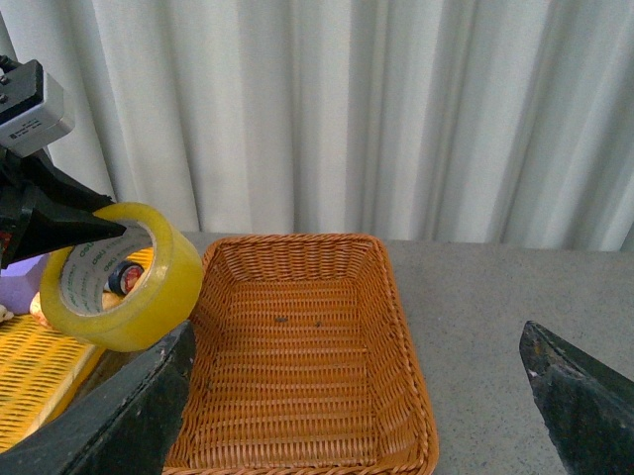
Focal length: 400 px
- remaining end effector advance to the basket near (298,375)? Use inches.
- 8.5 inches
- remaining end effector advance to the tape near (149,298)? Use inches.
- 5.6 inches
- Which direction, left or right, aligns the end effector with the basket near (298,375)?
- left
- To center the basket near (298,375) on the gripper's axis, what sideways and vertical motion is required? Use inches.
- left: 1.1 inches and down: 10.4 inches
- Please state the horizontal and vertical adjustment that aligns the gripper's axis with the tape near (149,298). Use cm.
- left: 12.7 centimeters and down: 10.3 centimeters
